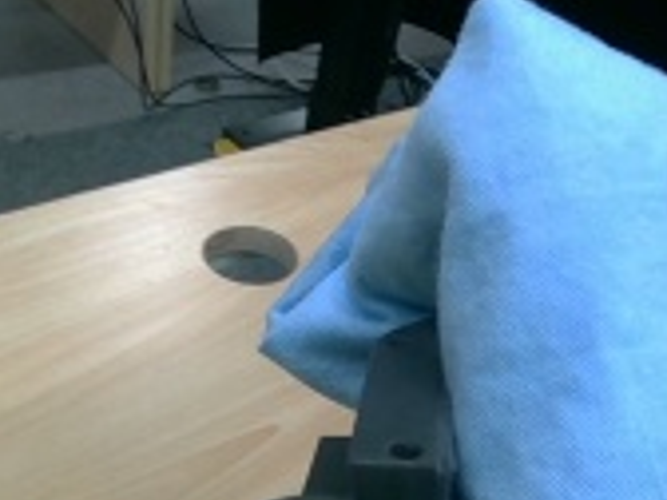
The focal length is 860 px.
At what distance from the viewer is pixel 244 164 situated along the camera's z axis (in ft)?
1.759

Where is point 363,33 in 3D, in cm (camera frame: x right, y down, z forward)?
(5.9, -37.9, 157.7)

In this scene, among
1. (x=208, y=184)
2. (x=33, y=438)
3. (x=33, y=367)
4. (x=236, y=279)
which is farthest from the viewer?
(x=208, y=184)

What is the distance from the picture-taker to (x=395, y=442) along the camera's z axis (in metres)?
0.079

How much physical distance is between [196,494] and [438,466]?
0.283 m

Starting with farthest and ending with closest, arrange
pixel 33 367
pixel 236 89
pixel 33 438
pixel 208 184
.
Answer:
pixel 236 89 → pixel 208 184 → pixel 33 367 → pixel 33 438

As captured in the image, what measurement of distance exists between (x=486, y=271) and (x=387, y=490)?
23mm

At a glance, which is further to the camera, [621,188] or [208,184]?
[208,184]

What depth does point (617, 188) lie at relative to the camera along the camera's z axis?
0.271 ft

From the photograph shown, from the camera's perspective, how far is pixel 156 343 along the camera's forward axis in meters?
0.405

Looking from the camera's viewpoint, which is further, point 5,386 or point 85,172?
point 85,172

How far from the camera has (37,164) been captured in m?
1.544

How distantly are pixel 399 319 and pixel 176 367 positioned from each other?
0.964ft

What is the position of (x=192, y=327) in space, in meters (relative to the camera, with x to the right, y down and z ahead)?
(-0.065, 0.037, 0.416)

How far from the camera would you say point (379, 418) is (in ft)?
0.275

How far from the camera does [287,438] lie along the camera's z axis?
14.53 inches

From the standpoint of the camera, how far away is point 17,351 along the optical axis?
0.388m

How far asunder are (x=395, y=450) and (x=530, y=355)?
0.60 inches

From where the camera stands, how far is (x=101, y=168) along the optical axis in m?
1.571

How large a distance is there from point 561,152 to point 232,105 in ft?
5.852

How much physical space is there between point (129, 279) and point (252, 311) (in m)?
0.061

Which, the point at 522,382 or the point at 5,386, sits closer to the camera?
the point at 522,382

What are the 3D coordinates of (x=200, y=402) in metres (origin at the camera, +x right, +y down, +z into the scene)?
(-0.056, 0.067, 0.379)
